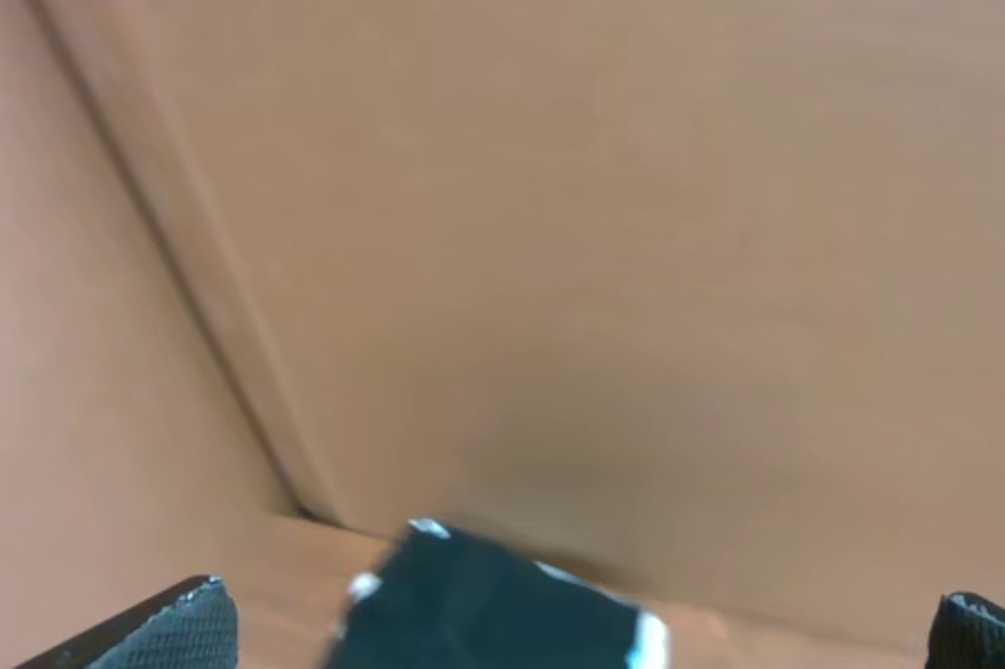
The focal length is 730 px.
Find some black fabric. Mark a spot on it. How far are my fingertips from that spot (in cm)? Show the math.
Where the fingertips would meet: at (579, 616), depth ≈ 9.5 cm
Black fabric: at (482, 649), depth ≈ 47.9 cm
Ahead = object depth − fingertip depth = 47.9 − 9.5 = 38.4 cm
Right of the fingertips ≈ -6.8 cm
Down from the fingertips ≈ 15.8 cm
Total distance = √(ahead² + right² + down²) = √(38.4² + (-6.8)² + 15.8²) = 42.1 cm
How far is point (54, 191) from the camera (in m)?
0.47
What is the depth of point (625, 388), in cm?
52.0
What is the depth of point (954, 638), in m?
0.09
